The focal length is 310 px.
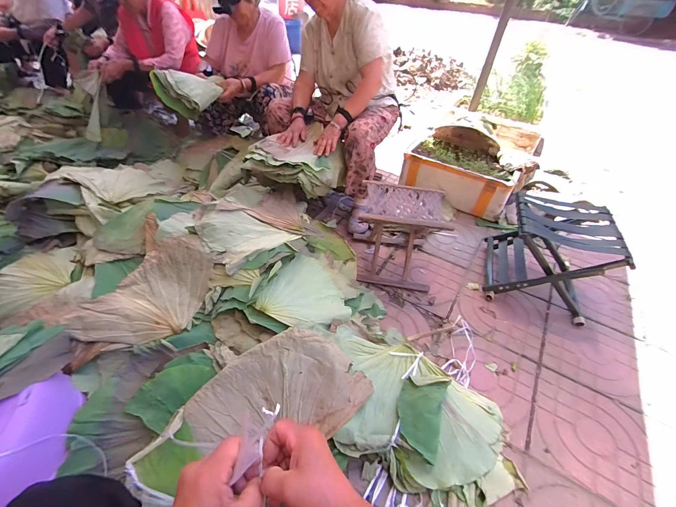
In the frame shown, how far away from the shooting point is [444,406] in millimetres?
836

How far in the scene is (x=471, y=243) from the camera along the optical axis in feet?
4.757

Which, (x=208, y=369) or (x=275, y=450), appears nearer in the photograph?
(x=275, y=450)

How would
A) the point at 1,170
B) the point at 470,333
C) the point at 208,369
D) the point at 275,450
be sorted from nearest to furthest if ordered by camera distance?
the point at 275,450 < the point at 208,369 < the point at 470,333 < the point at 1,170

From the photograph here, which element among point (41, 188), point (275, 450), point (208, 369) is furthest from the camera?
point (41, 188)

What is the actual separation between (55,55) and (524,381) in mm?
3046

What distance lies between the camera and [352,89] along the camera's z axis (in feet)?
4.331

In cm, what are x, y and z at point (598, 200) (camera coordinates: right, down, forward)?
(156.4, -31.5, 191.6)

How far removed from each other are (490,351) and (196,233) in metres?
1.033

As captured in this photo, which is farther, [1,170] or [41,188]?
[1,170]

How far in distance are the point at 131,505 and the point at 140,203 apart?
1.075 meters

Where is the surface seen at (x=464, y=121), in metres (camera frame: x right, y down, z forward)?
(0.651, -0.680, 1.632)

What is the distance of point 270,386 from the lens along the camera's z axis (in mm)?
780

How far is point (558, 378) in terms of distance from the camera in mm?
959

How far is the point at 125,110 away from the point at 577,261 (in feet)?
8.762

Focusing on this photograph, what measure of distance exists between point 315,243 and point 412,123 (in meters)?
1.654

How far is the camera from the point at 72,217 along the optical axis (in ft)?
3.842

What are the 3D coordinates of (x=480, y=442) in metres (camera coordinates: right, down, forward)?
(0.359, 0.477, 0.799)

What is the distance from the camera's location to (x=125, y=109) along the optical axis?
197.1 centimetres

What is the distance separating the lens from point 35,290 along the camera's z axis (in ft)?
3.105

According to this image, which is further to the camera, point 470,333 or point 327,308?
point 470,333

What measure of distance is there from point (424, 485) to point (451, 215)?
45.87 inches

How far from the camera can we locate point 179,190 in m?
1.395
